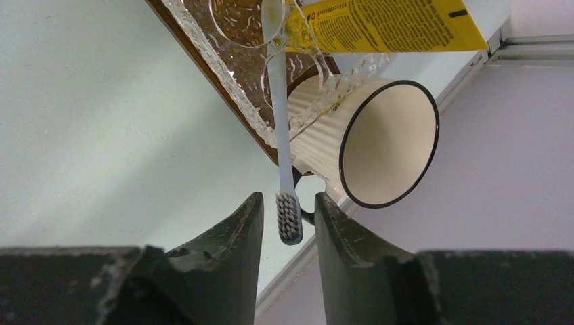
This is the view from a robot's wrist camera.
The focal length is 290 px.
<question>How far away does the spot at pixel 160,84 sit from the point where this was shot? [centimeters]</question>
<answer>Approx. 22.4 centimeters.</answer>
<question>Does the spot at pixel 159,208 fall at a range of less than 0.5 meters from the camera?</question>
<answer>Yes.</answer>
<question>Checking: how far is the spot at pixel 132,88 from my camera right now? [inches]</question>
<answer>Approx. 8.5 inches.</answer>
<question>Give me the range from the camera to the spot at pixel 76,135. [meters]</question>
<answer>Approx. 0.209 meters.</answer>
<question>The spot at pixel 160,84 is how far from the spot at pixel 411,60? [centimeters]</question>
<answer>Approx. 27.0 centimeters.</answer>
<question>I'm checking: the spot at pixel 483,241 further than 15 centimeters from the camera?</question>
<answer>Yes.</answer>
